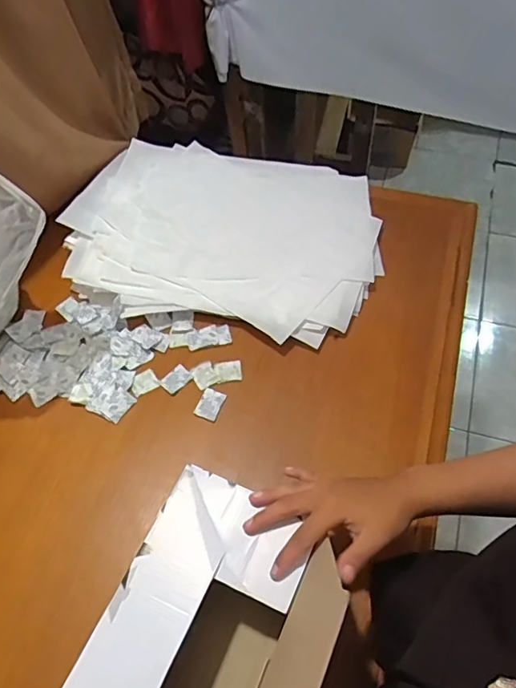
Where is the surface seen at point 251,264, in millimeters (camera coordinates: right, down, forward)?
(-8, -109, 742)

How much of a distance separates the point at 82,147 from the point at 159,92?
1.093 meters

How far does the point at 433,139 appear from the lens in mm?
1869

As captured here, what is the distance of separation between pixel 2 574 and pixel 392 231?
68.3 cm

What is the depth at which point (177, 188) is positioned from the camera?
829mm

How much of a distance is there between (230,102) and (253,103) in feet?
1.476

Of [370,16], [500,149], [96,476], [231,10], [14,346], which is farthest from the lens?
[500,149]

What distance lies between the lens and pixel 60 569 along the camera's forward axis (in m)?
0.549

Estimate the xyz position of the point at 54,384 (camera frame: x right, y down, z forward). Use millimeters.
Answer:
(-264, 54, 680)

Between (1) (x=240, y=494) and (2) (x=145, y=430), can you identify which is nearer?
(1) (x=240, y=494)

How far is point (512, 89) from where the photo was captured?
0.972m

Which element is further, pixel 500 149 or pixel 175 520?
pixel 500 149

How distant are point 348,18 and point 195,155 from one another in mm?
342

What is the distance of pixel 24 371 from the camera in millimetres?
684

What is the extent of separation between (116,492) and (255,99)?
4.217 ft

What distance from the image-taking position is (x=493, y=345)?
60.42 inches

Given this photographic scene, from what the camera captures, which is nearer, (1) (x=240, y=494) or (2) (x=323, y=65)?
(1) (x=240, y=494)

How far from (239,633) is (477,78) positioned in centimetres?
98.1

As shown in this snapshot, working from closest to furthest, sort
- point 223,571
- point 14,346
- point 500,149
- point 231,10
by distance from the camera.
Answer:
point 223,571 < point 14,346 < point 231,10 < point 500,149

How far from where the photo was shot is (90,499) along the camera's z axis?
594 mm

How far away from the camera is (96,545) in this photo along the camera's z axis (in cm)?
56.5

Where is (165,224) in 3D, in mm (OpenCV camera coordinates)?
(-136, -174, 791)

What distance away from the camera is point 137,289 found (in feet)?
2.364
